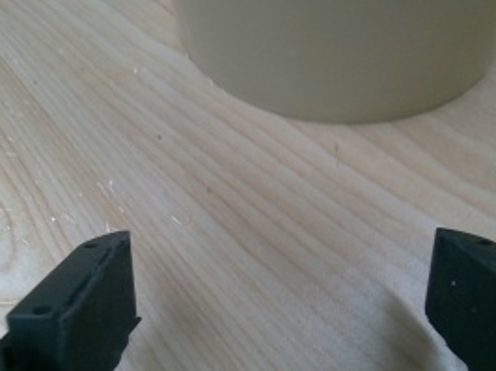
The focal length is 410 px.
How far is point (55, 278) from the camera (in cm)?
6.9
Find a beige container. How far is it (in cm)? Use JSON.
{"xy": [349, 60], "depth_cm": 11.9}
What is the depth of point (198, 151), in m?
0.139
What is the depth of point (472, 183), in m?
0.128
